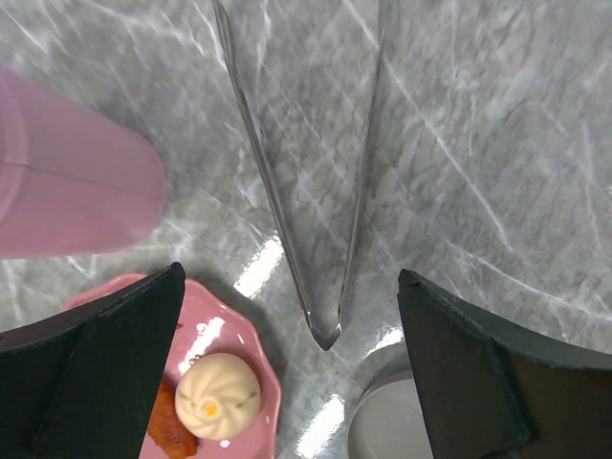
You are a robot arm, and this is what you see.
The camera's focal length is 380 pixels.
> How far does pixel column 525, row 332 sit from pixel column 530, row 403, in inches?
1.1 inches
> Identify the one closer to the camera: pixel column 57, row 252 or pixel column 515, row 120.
pixel column 57, row 252
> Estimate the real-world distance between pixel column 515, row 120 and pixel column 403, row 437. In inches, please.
9.7 inches
